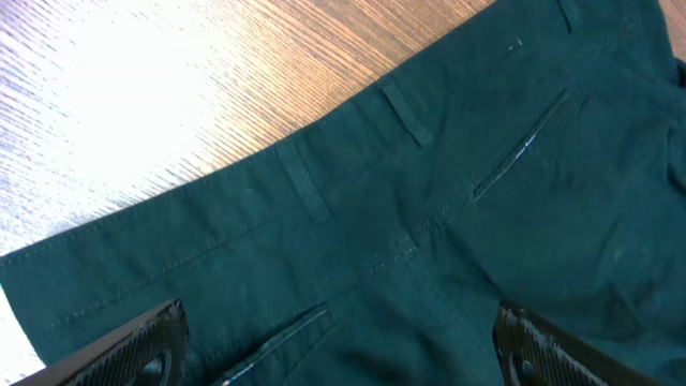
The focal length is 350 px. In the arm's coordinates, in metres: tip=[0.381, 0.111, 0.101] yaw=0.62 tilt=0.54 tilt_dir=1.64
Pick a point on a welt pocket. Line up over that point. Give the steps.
Welt pocket: pixel (268, 368)
Going straight down, the gripper lands at: (283, 251)
Gap right in the picture ≈ -0.008 m
Gap up in the picture ≈ -0.067 m
Picture right, in the arm's axes = (cos(yaw), sin(yaw)) = (cos(0.62), sin(0.62)) = (0.814, 0.581)
Picture up, in the arm's axes = (-sin(yaw), cos(yaw)) = (-0.581, 0.814)
Move = gap right * picture right + gap up * picture up = -0.008 * (0.814, 0.581) + (-0.067) * (-0.581, 0.814) = (0.032, -0.059) m
New position = tip + move = (0.381, 0.111) + (0.032, -0.059) = (0.413, 0.052) m
Distance to move = sqrt(0.032^2 + (-0.059)^2) = 0.067 m
Already lined up (within 0.02 m)? 0.067 >= 0.02, so no
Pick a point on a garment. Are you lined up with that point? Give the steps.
Garment: pixel (479, 188)
Going straight down, the gripper lands at: (283, 251)
Gap right in the picture ≈ 0.138 m
Gap up in the picture ≈ 0.039 m
Picture right, in the arm's axes = (cos(yaw), sin(yaw)) = (cos(0.62), sin(0.62)) = (0.814, 0.581)
Picture up, in the arm's axes = (-sin(yaw), cos(yaw)) = (-0.581, 0.814)
Move = gap right * picture right + gap up * picture up = 0.138 * (0.814, 0.581) + 0.039 * (-0.581, 0.814) = (0.090, 0.112) m
New position = tip + move = (0.381, 0.111) + (0.090, 0.112) = (0.471, 0.223) m
Distance to move = sqrt(0.090^2 + 0.112^2) = 0.144 m
Lined up (within 0.02 m)? 0.144 >= 0.02, so no
